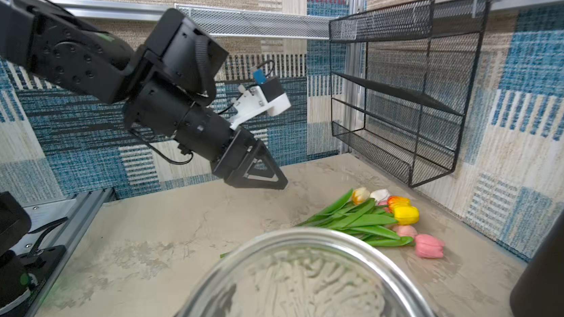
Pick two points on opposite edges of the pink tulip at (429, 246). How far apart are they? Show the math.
True size ≈ 4.4 cm
Opposite edges: (415, 246), (443, 246)
Apparent size = 443 - 415 = 28 px
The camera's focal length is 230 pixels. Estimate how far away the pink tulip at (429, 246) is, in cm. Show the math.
Distance from the camera = focal length × true size / apparent size = 230 × 4.4 / 28 = 36.1 cm
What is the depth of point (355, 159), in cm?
75.9
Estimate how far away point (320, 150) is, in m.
0.84
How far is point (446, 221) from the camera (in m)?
0.48
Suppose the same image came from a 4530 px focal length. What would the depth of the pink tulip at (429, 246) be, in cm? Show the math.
Distance from the camera = focal length × true size / apparent size = 4530 × 4.4 / 28 = 711.9 cm
